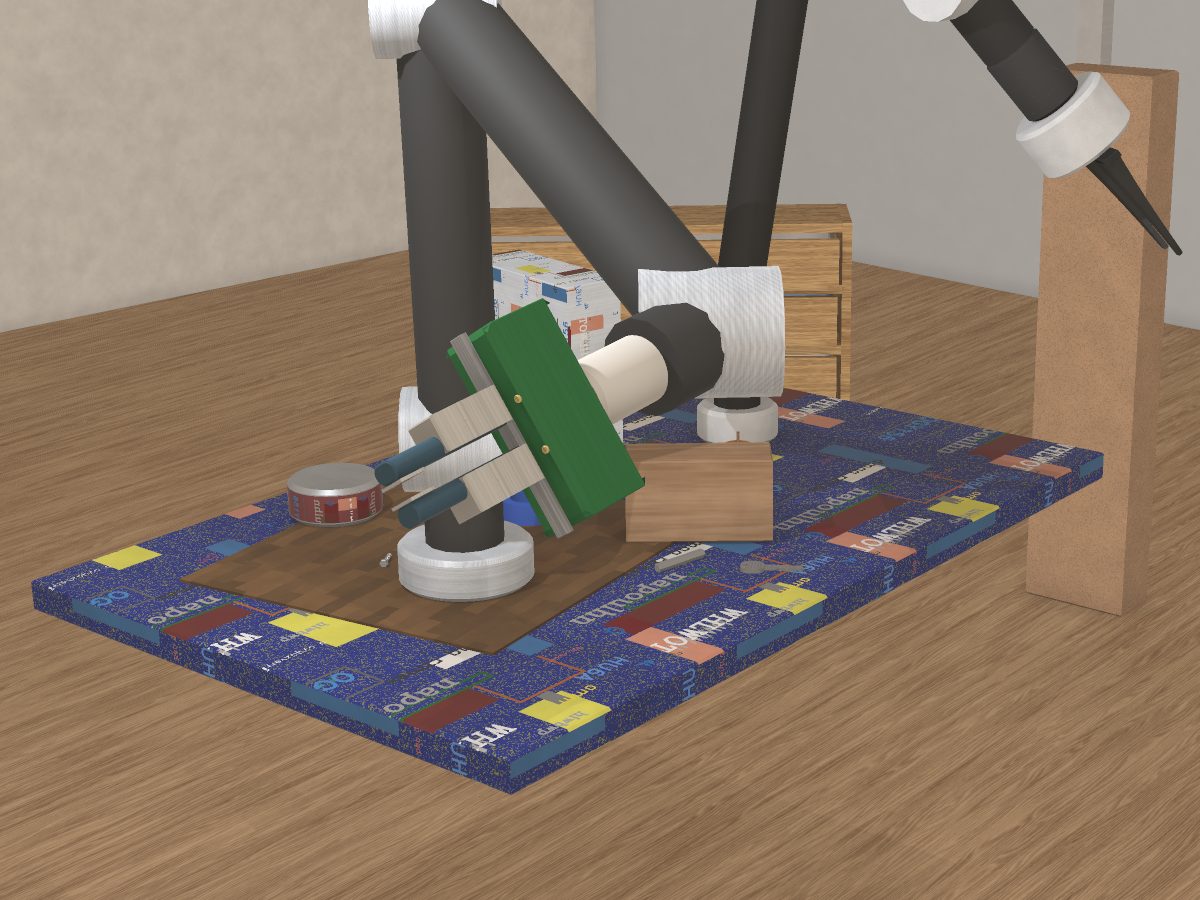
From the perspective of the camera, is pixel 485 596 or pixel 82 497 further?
pixel 82 497

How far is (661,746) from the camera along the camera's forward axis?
2972 millimetres

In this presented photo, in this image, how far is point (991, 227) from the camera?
5454 millimetres

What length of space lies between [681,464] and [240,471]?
251.8 cm

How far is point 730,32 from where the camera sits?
235.78 inches

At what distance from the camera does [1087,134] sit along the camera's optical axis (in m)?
1.659

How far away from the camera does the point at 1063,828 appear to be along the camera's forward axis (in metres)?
2.719

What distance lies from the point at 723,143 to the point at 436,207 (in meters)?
4.592

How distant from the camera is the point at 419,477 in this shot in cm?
168.4

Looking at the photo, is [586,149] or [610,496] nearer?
[610,496]

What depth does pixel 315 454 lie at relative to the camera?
4.284 m

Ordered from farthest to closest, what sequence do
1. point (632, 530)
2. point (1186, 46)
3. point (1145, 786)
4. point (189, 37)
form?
point (189, 37)
point (1186, 46)
point (1145, 786)
point (632, 530)

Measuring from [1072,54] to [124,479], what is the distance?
8.307ft

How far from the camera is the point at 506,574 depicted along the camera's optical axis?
170.3 cm

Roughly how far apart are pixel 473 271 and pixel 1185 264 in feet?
12.302

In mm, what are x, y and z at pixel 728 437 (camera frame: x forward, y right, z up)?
(2072, 126, 12)

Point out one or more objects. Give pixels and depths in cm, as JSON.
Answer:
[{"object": "block", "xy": [701, 493], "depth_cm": 180.5}]

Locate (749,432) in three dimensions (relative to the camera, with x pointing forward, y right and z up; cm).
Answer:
(207.0, 14.7, 1.7)
